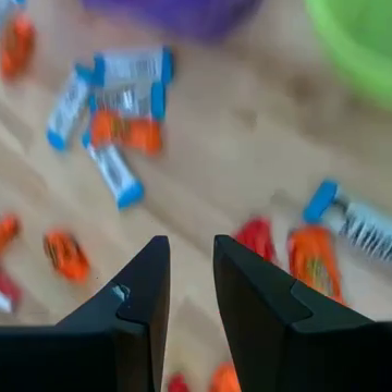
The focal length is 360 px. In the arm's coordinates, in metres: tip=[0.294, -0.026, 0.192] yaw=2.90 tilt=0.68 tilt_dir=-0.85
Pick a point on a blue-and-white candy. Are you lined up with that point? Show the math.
Blue-and-white candy: pixel (380, 233)
Spot straight below the gripper: (318, 220)
Gap right in the image: about 0.041 m
Gap up in the image: about -0.007 m
Image right, in the arm's axes = (cos(yaw), sin(yaw)) = (cos(2.90), sin(2.90)) = (-0.971, 0.239)
Image up, in the arm's axes = (-sin(yaw), cos(yaw)) = (-0.239, -0.971)
Move = gap right * image right + gap up * image up = 0.041 * (-0.971, 0.239) + (-0.007) * (-0.239, -0.971) = (-0.038, 0.017) m
Goal = tip + move = (0.294, -0.026) + (-0.038, 0.017) = (0.256, -0.009) m
Length of the move = sqrt((-0.038)^2 + 0.017^2) = 0.042 m
Lined up (within 0.02 m)? 0.042 >= 0.02, so no
